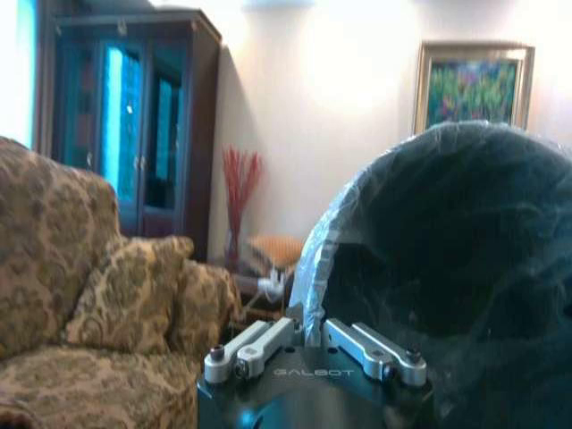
Is the dark cabinet less than 20 feet out from the lens? If something is missing from the image, reply "null".
Yes.
How long would a straight line from point (267, 265) to point (12, 223) be? [feet]
4.4 feet.
